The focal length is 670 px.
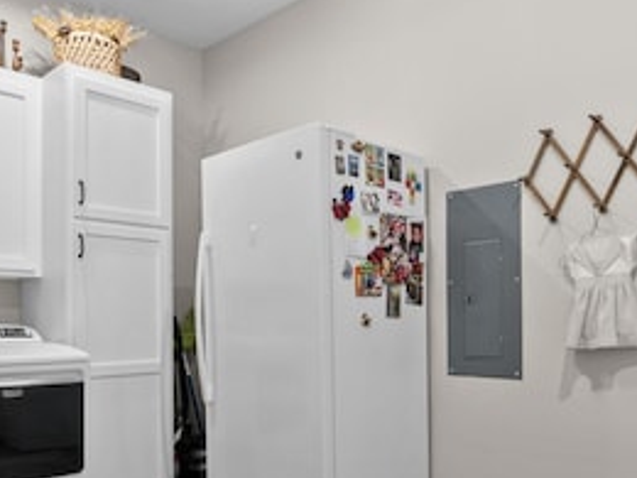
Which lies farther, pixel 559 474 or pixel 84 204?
pixel 84 204

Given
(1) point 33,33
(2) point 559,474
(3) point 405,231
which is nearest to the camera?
(2) point 559,474

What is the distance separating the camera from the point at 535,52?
275 centimetres

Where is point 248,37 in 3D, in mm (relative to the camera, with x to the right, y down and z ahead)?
(-408, -1184, 4206)

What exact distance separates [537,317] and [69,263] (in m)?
2.15

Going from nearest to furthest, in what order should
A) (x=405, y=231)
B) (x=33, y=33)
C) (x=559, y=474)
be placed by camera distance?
(x=559, y=474) < (x=405, y=231) < (x=33, y=33)

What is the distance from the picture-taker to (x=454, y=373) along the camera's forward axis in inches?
115

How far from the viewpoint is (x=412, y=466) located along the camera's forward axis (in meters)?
2.85

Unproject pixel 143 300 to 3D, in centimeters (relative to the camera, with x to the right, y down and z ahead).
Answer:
(-90, 33, 349)

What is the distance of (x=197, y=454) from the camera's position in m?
3.71

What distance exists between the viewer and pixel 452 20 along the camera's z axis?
3.06 metres

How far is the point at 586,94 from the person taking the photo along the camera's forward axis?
257 cm

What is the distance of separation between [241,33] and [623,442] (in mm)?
3185

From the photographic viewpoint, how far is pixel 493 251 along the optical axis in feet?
9.24

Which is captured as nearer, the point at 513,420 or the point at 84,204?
the point at 513,420

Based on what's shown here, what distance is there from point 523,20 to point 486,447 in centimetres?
177

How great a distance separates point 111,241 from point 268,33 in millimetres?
1560

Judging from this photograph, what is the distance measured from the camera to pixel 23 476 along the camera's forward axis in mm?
2678

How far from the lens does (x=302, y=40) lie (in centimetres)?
383

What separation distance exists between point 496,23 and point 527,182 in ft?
2.30

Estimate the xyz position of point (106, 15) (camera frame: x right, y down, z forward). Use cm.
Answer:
(-121, -126, 407)

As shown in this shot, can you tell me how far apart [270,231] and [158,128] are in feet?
3.97
